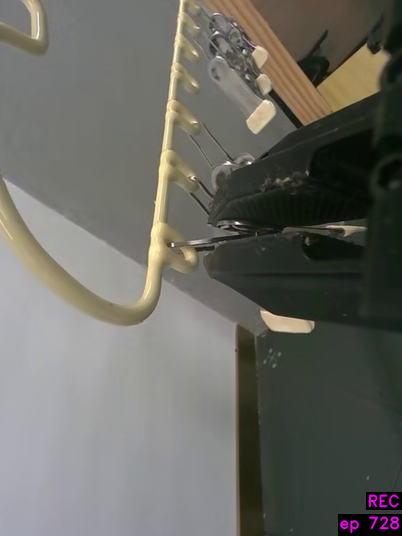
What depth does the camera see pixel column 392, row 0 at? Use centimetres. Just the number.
6
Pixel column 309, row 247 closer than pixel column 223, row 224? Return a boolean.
True
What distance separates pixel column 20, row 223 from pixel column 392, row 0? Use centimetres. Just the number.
8
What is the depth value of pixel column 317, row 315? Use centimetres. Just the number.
6
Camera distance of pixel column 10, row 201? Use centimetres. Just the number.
8
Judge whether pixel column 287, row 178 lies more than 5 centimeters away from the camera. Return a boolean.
True
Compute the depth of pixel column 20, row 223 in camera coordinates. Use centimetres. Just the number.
8
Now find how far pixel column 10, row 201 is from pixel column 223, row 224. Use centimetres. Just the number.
5
